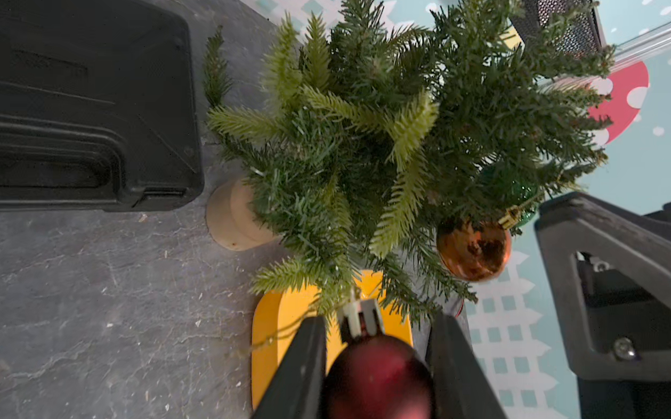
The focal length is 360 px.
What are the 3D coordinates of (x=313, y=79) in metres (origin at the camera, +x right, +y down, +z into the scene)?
(-0.015, -0.085, 0.242)

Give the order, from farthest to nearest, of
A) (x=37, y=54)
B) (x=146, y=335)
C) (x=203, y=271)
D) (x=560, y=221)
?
(x=203, y=271)
(x=146, y=335)
(x=37, y=54)
(x=560, y=221)

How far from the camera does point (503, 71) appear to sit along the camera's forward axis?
0.217 metres

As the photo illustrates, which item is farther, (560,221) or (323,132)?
(323,132)

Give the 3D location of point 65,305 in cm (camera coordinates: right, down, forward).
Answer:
(-21.0, 6.8, 31.6)

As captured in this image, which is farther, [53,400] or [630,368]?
[53,400]

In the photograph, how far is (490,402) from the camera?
0.224 feet

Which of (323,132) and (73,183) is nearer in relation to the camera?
(323,132)

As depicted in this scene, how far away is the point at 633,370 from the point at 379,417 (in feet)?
0.379

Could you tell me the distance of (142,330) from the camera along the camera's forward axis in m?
0.352

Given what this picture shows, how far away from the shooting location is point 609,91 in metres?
0.737

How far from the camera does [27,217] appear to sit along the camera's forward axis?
307mm

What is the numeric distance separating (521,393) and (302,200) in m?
0.796

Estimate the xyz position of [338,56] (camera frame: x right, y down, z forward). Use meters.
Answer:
(0.003, -0.101, 0.242)

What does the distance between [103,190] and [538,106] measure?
0.328m

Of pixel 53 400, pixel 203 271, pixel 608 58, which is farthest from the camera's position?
pixel 203 271

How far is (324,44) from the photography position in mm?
235

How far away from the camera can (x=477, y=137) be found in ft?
0.741

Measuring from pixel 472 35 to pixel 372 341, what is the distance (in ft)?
0.646

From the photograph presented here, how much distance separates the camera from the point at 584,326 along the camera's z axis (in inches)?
5.04

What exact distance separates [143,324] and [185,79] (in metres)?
0.213

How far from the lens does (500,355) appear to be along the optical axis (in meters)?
0.827

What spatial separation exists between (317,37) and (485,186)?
142 mm
